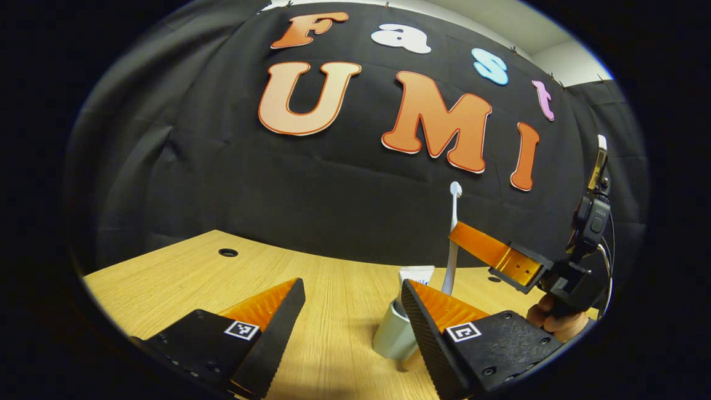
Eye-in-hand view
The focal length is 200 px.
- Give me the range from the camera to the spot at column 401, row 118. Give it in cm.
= 54.3
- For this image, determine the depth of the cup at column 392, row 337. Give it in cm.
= 20.5
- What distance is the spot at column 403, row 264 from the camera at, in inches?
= 25.2
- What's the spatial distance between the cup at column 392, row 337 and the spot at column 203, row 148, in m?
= 0.754
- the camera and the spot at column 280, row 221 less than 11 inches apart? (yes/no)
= No
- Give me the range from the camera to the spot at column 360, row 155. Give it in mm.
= 566
